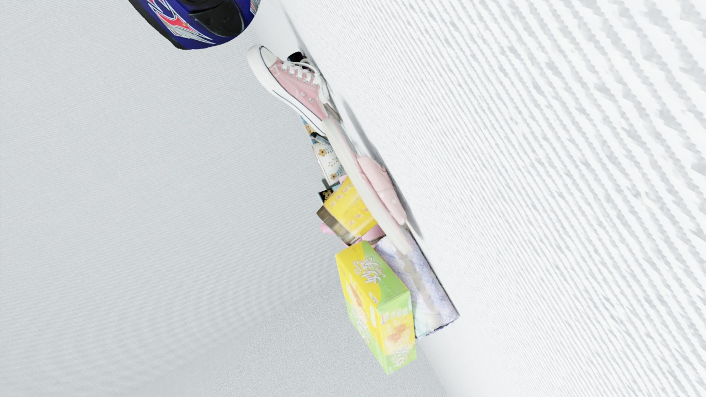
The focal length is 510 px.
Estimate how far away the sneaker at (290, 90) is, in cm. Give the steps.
Edge pixels: (250, 48), (331, 116)
True size across the line of sight ≈ 21.1 cm
Apparent size = √((331 − 250)² + (116 − 48)²) = 106 px
Distance from the camera = focal length × true size / apparent size = 510 × 21.1 / 106 = 101.5 cm
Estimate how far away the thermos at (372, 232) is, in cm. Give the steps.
Edge pixels: (339, 178), (379, 239)
True size across the line of sight ≈ 15.4 cm
Apparent size = √((379 − 339)² + (239 − 178)²) = 73 px
Distance from the camera = focal length × true size / apparent size = 510 × 15.4 / 73 = 107.6 cm
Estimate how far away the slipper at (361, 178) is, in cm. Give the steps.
Edge pixels: (324, 118), (405, 254)
True size across the line of sight ≈ 26.7 cm
Apparent size = √((405 − 324)² + (254 − 118)²) = 158 px
Distance from the camera = focal length × true size / apparent size = 510 × 26.7 / 158 = 86.2 cm
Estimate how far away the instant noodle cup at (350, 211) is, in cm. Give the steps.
Edge pixels: (330, 193), (365, 233)
True size across the line of sight ≈ 10.2 cm
Apparent size = √((365 − 330)² + (233 − 193)²) = 53 px
Distance from the camera = focal length × true size / apparent size = 510 × 10.2 / 53 = 98.2 cm
